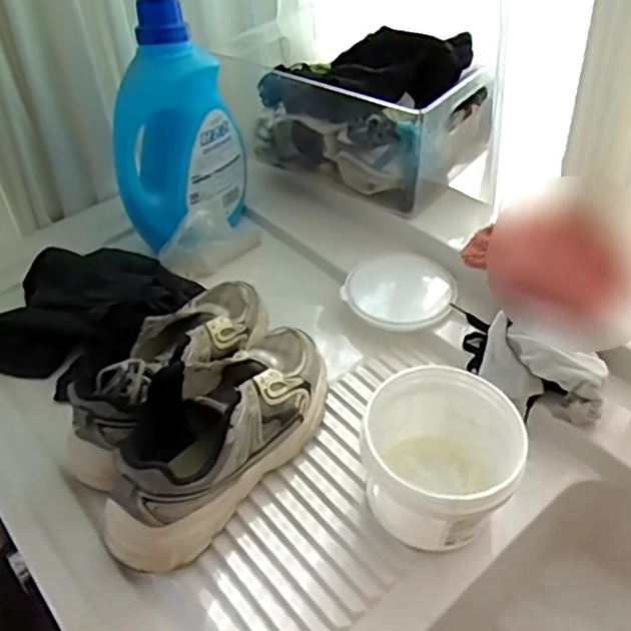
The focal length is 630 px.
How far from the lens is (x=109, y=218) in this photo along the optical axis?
984 mm

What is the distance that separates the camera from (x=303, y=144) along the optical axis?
0.833 meters

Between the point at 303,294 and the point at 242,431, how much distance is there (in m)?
0.523

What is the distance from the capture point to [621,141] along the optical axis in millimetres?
607

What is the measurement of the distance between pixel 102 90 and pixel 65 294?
287mm

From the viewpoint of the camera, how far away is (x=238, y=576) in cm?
51.7

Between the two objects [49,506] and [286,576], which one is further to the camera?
[49,506]

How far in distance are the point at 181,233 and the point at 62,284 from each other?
0.148 meters

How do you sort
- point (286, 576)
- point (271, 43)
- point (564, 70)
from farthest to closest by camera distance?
point (271, 43), point (564, 70), point (286, 576)

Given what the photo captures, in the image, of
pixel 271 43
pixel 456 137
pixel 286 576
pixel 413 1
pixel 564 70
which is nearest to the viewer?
pixel 286 576

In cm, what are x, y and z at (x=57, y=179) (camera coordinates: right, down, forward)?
(-36.4, -19.2, 89.6)

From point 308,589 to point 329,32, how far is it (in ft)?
2.733

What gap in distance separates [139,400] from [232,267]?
1.026ft

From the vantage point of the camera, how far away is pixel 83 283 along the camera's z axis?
2.319 feet

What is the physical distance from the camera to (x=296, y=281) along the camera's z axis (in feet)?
3.281

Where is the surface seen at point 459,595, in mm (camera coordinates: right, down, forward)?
(113, 221, 500)

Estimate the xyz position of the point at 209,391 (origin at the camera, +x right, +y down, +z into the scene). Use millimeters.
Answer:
(-99, 71, 594)

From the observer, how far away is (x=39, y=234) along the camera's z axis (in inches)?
36.24

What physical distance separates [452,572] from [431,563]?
0.018 metres

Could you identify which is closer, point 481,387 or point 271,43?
point 481,387

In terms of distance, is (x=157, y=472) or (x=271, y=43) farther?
(x=271, y=43)

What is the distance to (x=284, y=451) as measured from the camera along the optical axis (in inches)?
22.48

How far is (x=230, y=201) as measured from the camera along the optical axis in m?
0.845
